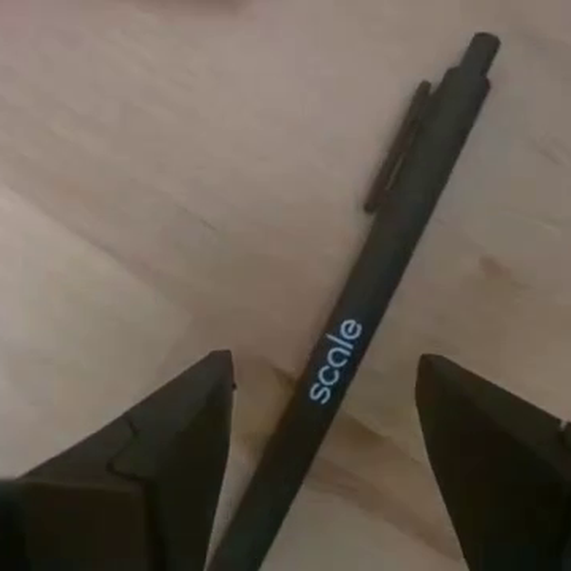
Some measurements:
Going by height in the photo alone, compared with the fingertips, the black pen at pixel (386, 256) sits higher.
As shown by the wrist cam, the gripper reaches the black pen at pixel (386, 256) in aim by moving up.
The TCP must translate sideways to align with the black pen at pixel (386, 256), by 0.012 m to the right.
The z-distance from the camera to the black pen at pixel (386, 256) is 0.109 m.
